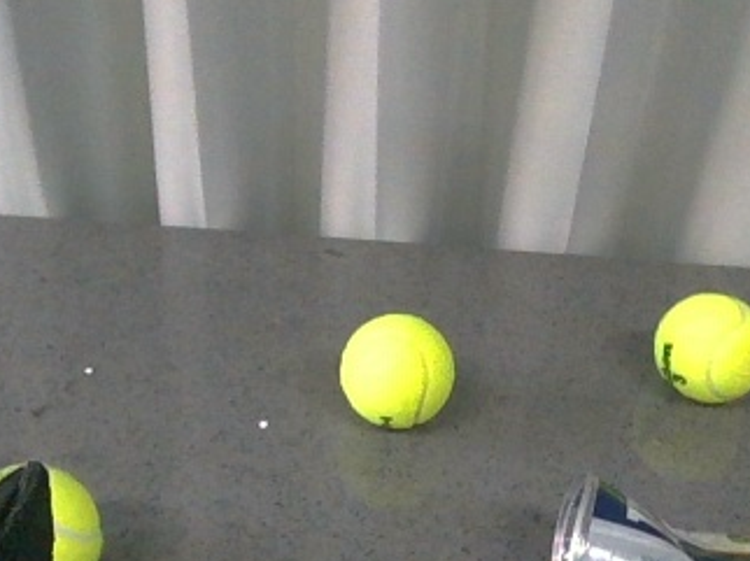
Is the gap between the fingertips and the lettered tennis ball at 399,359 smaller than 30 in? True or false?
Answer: true
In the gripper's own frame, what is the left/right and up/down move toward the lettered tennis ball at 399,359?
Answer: 1.0 in right and 8.7 in down
